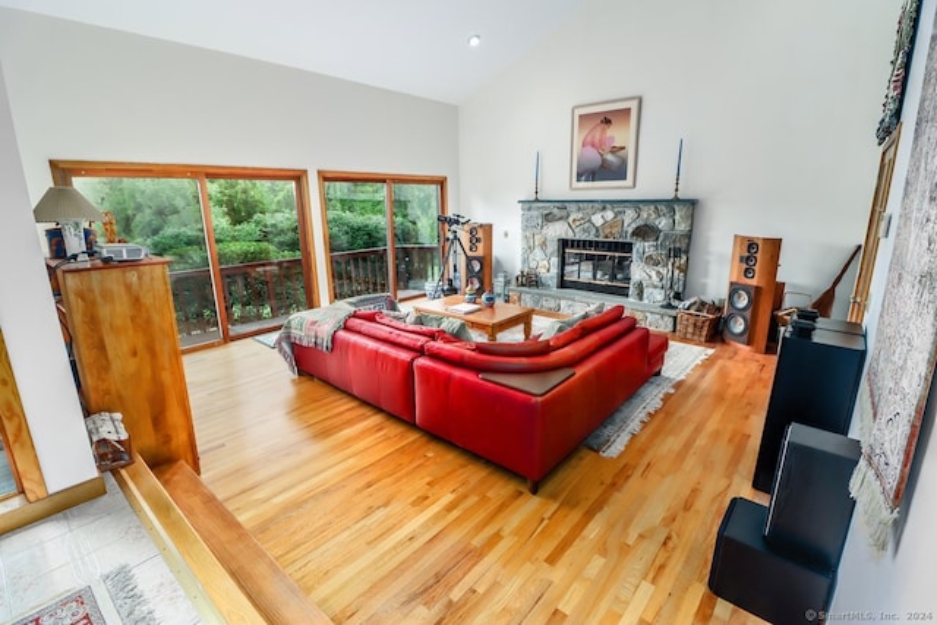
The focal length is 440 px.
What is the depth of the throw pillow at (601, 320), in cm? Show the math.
Edges: (583, 329), (625, 308)
Physical size: about 33.3 cm
Size in pixels = sqrt((625 - 583)^2 + (329 - 308)^2) = 47 px
Distance from the camera = focal length * physical size / size in pixels = 440 * 33.3 / 47 = 311.7 cm
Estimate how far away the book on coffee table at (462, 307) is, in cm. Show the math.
Edges: (446, 308), (482, 308)
Physical size: about 37.4 cm
Size in pixels = 482 - 446 = 36 px
Distance from the camera = focal length * physical size / size in pixels = 440 * 37.4 / 36 = 457.1 cm
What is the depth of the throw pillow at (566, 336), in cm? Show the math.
Edges: (550, 345), (583, 328)
Physical size: about 23.6 cm
Size in pixels = sqrt((583 - 550)^2 + (345 - 328)^2) = 37 px
Distance from the camera = focal length * physical size / size in pixels = 440 * 23.6 / 37 = 280.6 cm
